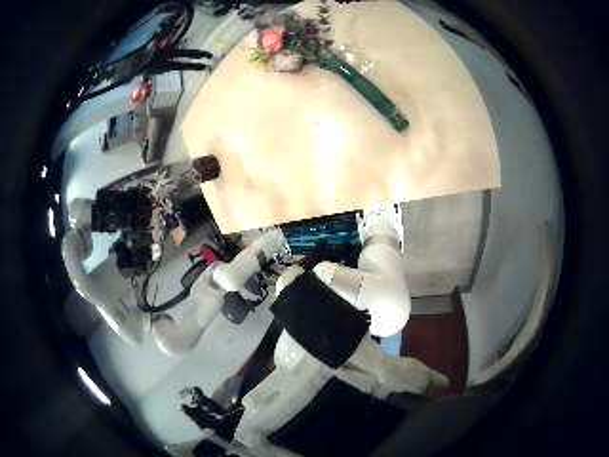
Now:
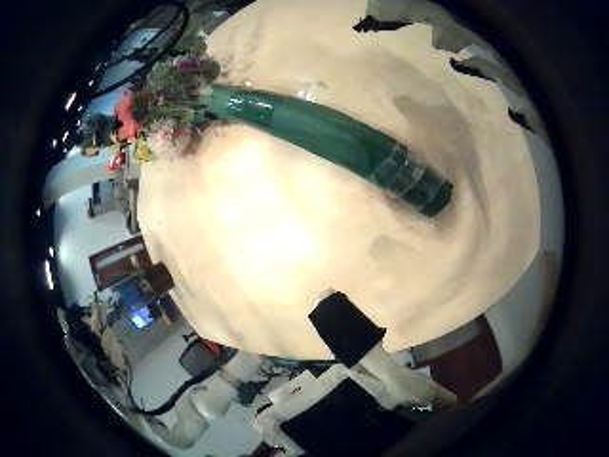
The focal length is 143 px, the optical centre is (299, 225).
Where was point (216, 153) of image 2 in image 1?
[314, 76]
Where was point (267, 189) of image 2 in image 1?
[342, 96]
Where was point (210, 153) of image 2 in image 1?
[310, 75]
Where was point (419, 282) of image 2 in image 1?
[402, 148]
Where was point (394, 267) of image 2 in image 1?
[391, 137]
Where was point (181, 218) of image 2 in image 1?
[267, 108]
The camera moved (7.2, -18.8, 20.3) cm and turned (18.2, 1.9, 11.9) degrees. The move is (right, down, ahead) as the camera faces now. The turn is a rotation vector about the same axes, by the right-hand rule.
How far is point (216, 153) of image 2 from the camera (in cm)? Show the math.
In image 1: (314, 76)
Lens distortion: too large to triangulate
Depth ≈ 16.6 cm
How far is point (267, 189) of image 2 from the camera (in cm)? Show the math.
In image 1: (342, 96)
Lens distortion: too large to triangulate
Depth ≈ 15.1 cm
